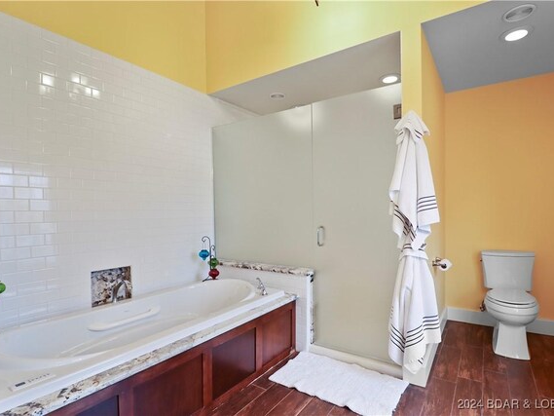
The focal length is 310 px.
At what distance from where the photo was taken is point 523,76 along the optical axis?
274cm

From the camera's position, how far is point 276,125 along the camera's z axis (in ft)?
8.90

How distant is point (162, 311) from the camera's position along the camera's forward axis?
2.48m

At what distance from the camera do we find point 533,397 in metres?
1.82

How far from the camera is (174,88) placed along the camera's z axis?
2.81 meters

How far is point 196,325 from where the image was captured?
1756 mm

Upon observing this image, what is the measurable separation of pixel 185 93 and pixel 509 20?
2543 millimetres

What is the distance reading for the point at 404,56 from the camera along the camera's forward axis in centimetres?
202

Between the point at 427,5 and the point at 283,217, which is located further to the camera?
the point at 283,217

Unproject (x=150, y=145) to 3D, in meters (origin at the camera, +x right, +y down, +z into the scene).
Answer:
(-1.06, -0.52, 2.60)

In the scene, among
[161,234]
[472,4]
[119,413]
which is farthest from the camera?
[161,234]

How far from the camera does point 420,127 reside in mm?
1847

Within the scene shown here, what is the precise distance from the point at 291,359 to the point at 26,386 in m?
1.66

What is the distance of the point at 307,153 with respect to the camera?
2.53 m

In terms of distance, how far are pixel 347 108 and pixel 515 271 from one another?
212cm

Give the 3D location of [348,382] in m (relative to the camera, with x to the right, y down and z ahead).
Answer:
(0.47, 1.15, 2.02)

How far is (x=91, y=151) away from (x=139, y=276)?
1.02 meters

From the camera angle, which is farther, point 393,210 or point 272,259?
point 272,259

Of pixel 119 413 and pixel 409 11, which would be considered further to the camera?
pixel 409 11

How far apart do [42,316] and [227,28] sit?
110 inches

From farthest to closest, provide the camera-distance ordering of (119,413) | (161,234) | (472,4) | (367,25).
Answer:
(161,234) → (367,25) → (472,4) → (119,413)

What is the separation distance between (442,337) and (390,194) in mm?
1707

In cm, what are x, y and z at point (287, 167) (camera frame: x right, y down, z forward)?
(10, -35, 265)
